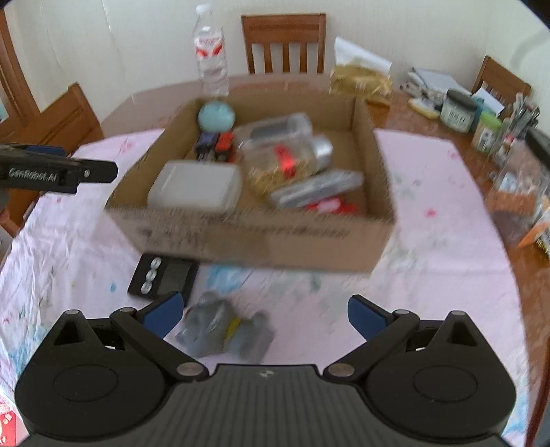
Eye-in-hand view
**Length of the straight line joining the grey block at (196, 186) and the cardboard box at (261, 237)? No need to be exact.**
90 mm

**which of the grey block at (196, 186) and the cardboard box at (261, 237) does the camera see from farther away**
the grey block

**At what distance from the camera does point (68, 119) appear? No need to be exact.**
459 mm

**Give me the range from the camera to the grey crumpled packet at (227, 330). No need to be exact.**
177 mm

**Which of the two, point (206, 244) or point (449, 181), is further from the camera?**
point (449, 181)

**Which has the lower depth value, point (168, 354) or point (386, 297)?**
point (168, 354)

**Find the distance between the grey crumpled packet at (227, 330) and point (98, 176). No need to be exact.**
159 mm

**Let me check the distance from point (68, 119) to point (168, 354). No need to be exact.**
709 mm

